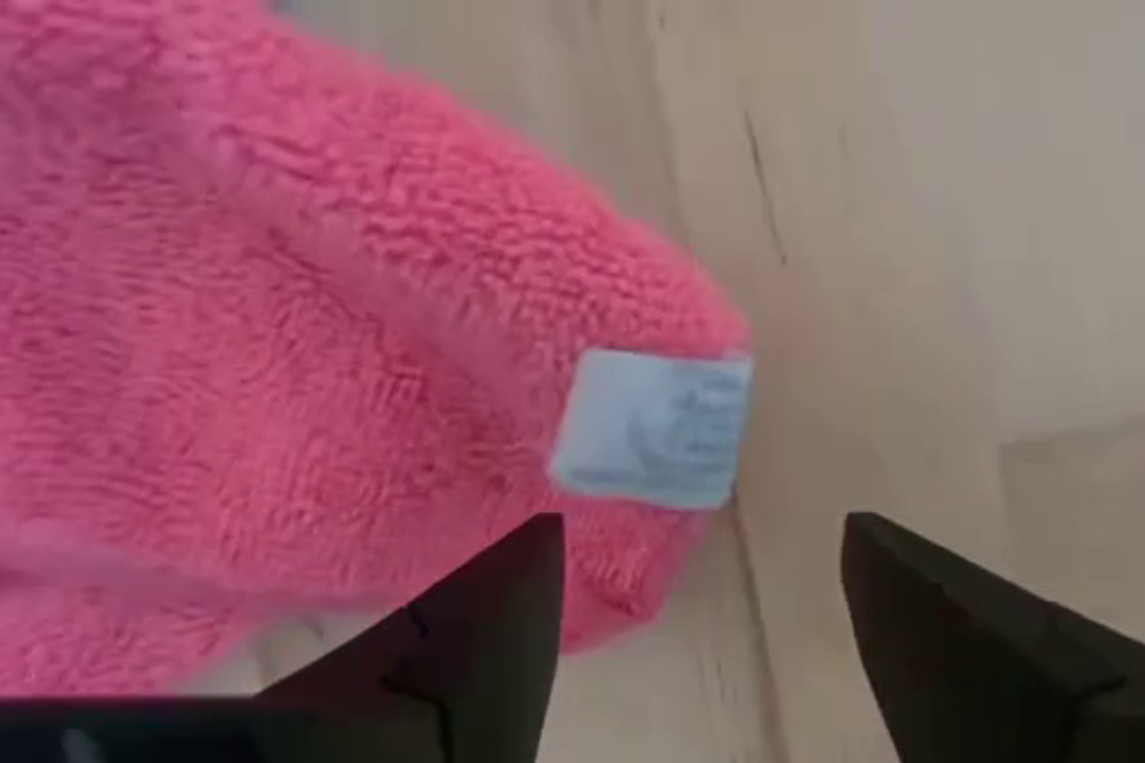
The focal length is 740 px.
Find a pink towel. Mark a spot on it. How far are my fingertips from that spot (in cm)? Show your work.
Where the fingertips would meet: pixel (721, 539), depth ≈ 10.9 cm
Pink towel: pixel (265, 365), depth ≈ 10.8 cm
Ahead = object depth − fingertip depth = 10.8 − 10.9 = -0.1 cm
Right of the fingertips ≈ -6.7 cm
Down from the fingertips ≈ -2.6 cm
Straight-line distance = √(ahead² + right² + down²) = √((-0.1)² + (-6.7)² + (-2.6)²) = 7.2 cm
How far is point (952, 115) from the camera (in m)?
0.124
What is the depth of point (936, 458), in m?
0.129
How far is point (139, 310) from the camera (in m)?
0.105
